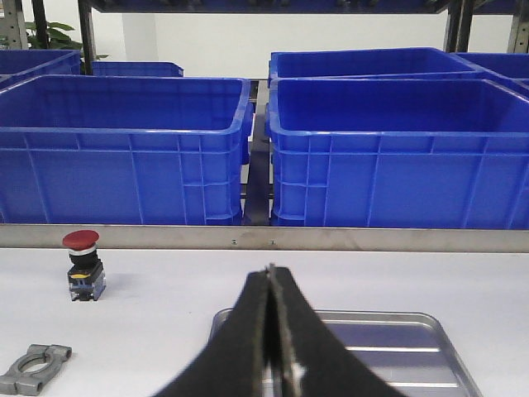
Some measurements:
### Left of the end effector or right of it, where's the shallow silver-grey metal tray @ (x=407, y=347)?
Right.

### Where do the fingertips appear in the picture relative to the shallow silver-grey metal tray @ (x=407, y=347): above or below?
Above.

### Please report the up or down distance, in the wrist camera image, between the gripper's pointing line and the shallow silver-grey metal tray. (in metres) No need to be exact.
Down by 0.21 meters.

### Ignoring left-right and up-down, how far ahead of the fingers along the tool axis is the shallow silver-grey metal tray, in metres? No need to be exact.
Approximately 0.22 meters.

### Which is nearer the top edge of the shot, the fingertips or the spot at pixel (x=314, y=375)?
The fingertips.

